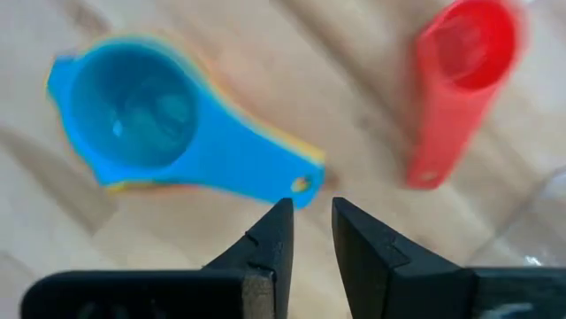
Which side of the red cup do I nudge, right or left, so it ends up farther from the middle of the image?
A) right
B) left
B) left

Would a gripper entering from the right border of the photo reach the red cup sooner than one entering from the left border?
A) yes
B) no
A) yes

